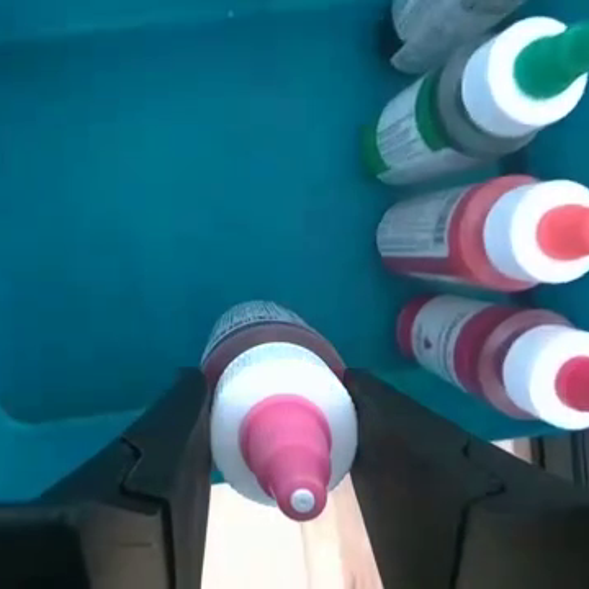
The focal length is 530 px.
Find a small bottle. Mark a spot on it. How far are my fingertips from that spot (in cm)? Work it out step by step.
Where the fingertips would meet: at (277, 389), depth ≈ 10.9 cm
Small bottle: at (506, 234), depth ≈ 14.1 cm
Forward = object depth − fingertip depth = 14.1 − 10.9 = 3.2 cm
Right of the fingertips ≈ 6.4 cm
Down from the fingertips ≈ -3.6 cm
Total distance = √(forward² + right² + down²) = √(3.2² + 6.4² + (-3.6)²) = 8.0 cm
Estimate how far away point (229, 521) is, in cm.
24.3
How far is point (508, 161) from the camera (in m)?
0.226
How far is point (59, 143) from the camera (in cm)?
22.5
